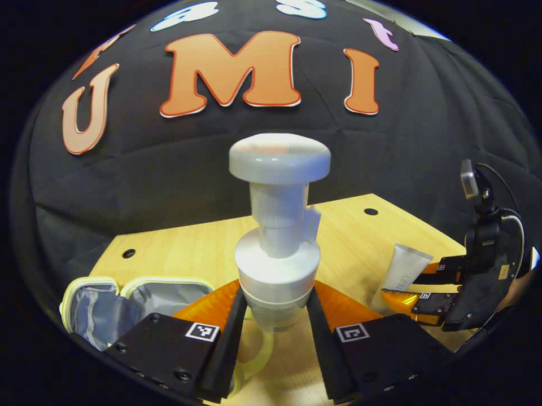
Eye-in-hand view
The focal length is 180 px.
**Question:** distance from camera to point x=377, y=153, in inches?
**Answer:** 24.5 inches.

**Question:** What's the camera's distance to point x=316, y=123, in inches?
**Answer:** 19.4 inches.

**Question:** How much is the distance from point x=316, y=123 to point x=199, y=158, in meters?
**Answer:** 0.367 meters.

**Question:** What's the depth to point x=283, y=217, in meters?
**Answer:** 0.074 meters.

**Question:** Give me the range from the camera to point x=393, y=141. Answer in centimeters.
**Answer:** 60.6 centimeters.

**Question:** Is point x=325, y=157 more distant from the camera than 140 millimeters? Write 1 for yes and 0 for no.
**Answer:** 0

